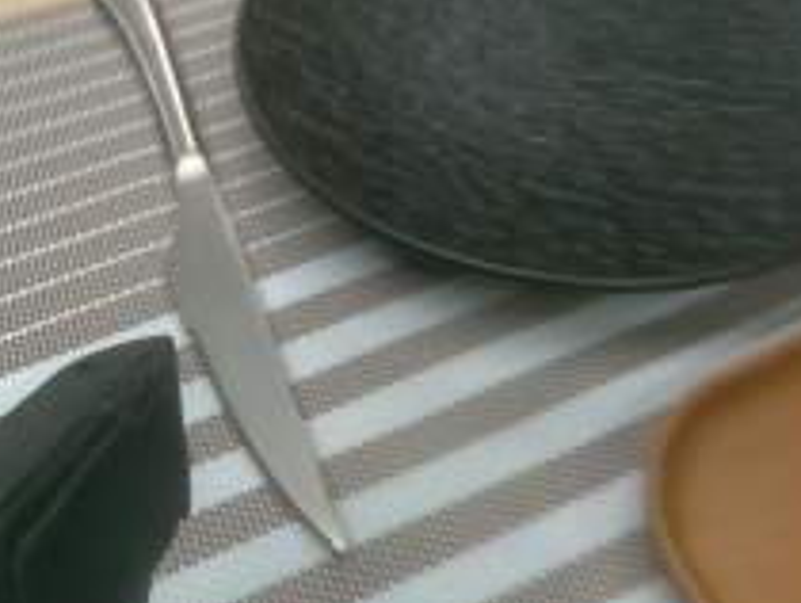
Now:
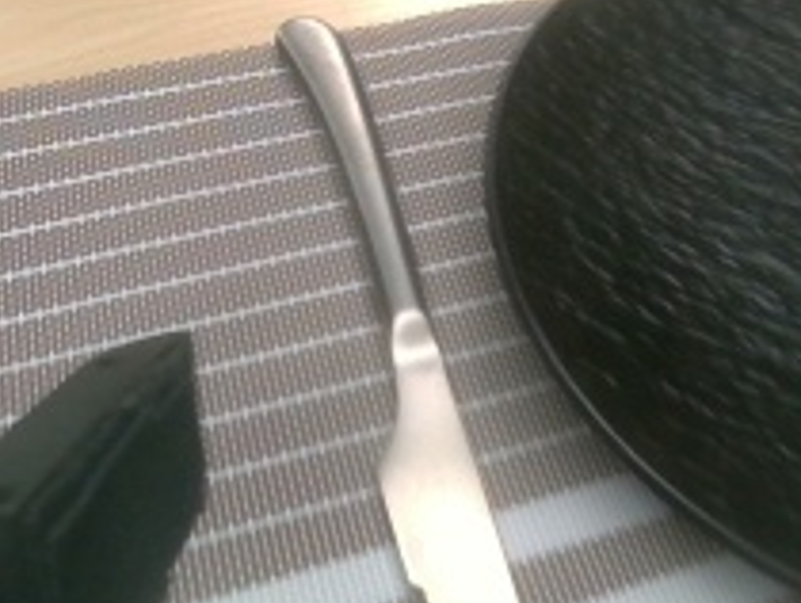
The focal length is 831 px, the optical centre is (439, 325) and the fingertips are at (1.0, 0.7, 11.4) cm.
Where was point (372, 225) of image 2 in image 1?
[162, 102]
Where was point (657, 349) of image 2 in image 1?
[373, 143]
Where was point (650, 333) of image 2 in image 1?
[367, 133]
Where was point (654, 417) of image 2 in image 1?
[358, 179]
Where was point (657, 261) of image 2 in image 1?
[379, 88]
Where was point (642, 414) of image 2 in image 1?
[349, 178]
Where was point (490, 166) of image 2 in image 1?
[237, 34]
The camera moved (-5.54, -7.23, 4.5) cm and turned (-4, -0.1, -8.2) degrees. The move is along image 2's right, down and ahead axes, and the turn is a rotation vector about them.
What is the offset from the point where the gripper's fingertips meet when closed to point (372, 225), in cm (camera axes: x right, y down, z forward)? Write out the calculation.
Same point in image 1: (162, 102)
Lens distortion: small
Without the rotation = (162, 102) rotated by (4, 0.1, 8.2) degrees = (197, 0)
Disparity in y = 0 - 225 = -225 px
Pixels from centre = 0 - 325 = -325 px
Depth = (focal length * move down - pixels from centre * move ahead) / disparity = (831 * (-7.23) - (-325) * 4.5) / (-225) = (-6008.13 - (-1462.5)) / (-225) = -4545.63 / (-225) = 20.2 cm
Right of the camera = (x - centre x) * depth / focal length = (372 - 439) * 20.2 / 831 = -1.6 cm
Down from the camera = (y - centre y) * depth / focal length = (225 - 325) * 20.2 / 831 = -2.4 cm
Offset = (right, down, depth) - fingertips = (-1.6, -2.4, 20.2) - (1.0, 0.7, 11.4) = (-2.6, -3.1, 8.8) cm
Would the fingertips close on that exact spot? no
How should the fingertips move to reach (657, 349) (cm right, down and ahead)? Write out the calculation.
Same point in image 1: (373, 143)
Lens distortion: small
Without the rotation = (373, 143) rotated by (4, 0.1, 8.2) degrees = (405, 74)
Disparity in y = 74 - 349 = -275 px
Pixels from centre = 74 - 325 = -251 px
Depth = (focal length * move down - pixels from centre * move ahead) / disparity = (831 * (-7.23) - (-251) * 4.5) / (-275) = (-6008.13 - (-1129.5)) / (-275) = -4878.63 / (-275) = 17.7 cm
Right of the camera = (x - centre x) * depth / focal length = (657 - 439) * 17.7 / 831 = 4.6 cm
Down from the camera = (y - centre y) * depth / focal length = (349 - 325) * 17.7 / 831 = 0.5 cm
Offset = (right, down, depth) - fingertips = (4.6, 0.5, 17.7) - (1.0, 0.7, 11.4) = (3.6, -0.2, 6.3) cm
Would the fingertips close on that exact spot? no
